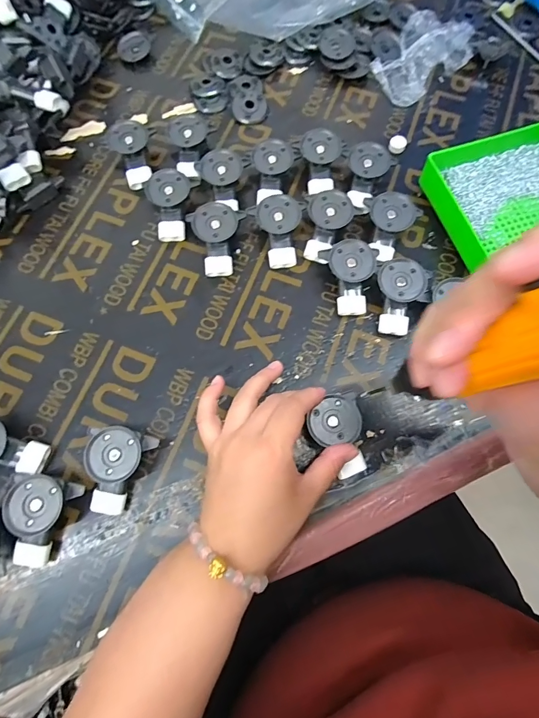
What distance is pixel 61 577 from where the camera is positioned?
0.290m

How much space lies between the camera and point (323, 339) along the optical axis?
1.145 feet

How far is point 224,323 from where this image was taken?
1.163 feet

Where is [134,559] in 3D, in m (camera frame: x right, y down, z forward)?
(-0.107, 0.160, 0.295)

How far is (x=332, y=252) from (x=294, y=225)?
4.8 cm

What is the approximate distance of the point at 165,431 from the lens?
0.324m

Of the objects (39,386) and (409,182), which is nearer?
(39,386)

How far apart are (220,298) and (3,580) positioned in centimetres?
28.5

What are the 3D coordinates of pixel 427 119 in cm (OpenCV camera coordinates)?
(18.3, -27.9, 43.0)

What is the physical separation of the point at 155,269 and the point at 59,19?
0.341 meters

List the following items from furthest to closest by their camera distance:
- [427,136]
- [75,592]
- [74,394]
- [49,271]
[427,136], [49,271], [74,394], [75,592]

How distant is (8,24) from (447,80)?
508 millimetres

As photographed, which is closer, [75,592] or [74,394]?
[75,592]

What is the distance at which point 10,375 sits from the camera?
1.109 feet

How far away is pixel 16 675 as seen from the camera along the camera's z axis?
26.9 centimetres

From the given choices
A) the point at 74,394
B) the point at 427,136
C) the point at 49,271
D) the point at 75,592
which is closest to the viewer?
the point at 75,592

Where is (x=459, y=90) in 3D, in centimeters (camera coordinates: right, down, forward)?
(22.7, -32.0, 44.2)

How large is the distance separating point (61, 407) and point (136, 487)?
10.0 centimetres

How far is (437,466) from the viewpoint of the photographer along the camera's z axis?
1.001ft

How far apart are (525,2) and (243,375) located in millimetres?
614

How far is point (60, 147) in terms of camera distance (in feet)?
1.375

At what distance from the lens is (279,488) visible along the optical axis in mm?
242
